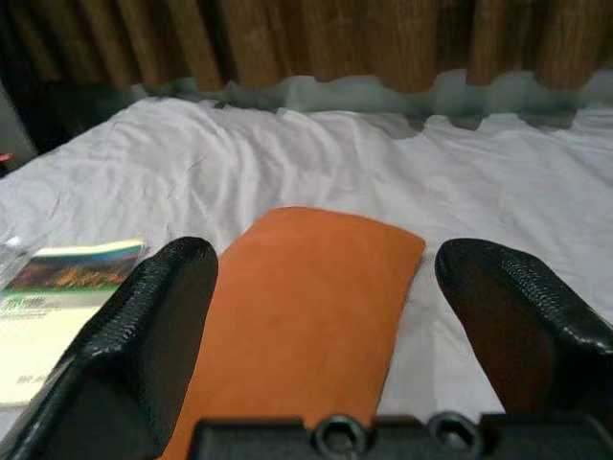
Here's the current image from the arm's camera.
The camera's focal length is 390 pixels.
Depth check: is the point at 194,81 in front of the point at 406,200 from the camera's point of view? Write 1 for yes and 0 for no. 0
Which is farther away in this picture, the point at 461,74 or the point at 393,396? point at 461,74
What's the distance from my viewpoint to the point at 471,283 (inches)? Leave out the unit. 3
Which one's further back, the point at 397,42 or the point at 181,263? point at 397,42
Based on this photo, what's the distance between the point at 181,263 and the point at 194,81 (inches)? Leave out the unit. 44
